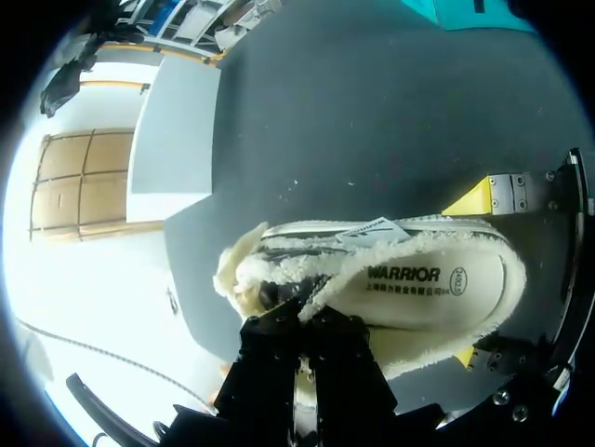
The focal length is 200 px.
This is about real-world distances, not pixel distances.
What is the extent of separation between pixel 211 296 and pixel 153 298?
1.175m

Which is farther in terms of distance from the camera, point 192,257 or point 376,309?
point 192,257

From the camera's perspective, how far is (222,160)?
27.7 cm

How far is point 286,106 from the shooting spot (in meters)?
0.194

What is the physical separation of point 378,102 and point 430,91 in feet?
0.161

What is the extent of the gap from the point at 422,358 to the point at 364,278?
0.071m

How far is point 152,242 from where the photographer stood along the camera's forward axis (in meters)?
1.088

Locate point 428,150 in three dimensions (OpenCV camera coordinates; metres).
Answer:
(0.093, -0.059, 0.117)

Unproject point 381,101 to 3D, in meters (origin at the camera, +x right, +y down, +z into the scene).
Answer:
(0.067, -0.110, 0.132)

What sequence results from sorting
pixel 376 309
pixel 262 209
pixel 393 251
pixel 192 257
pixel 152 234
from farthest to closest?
1. pixel 152 234
2. pixel 192 257
3. pixel 262 209
4. pixel 376 309
5. pixel 393 251

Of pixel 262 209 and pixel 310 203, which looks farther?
pixel 262 209

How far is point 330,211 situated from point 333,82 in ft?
0.438

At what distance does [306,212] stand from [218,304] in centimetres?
26.3

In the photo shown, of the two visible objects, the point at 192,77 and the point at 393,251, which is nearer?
the point at 393,251

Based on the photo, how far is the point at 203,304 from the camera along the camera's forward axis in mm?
375

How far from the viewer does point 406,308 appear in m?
0.111

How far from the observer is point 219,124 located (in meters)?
0.283

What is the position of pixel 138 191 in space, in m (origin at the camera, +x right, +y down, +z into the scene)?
(-0.224, -0.052, 0.194)

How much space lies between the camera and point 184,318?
51.6cm

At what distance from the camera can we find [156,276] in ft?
3.545

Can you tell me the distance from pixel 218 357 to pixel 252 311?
40.1 centimetres

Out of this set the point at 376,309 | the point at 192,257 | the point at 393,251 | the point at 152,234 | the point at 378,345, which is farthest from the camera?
the point at 152,234

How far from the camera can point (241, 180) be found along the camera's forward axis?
0.249m
